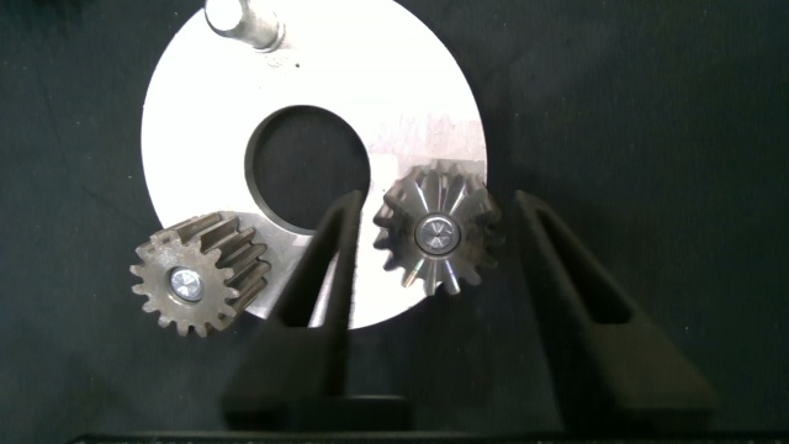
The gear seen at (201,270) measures 40 mm across.
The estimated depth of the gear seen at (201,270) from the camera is 139 mm.
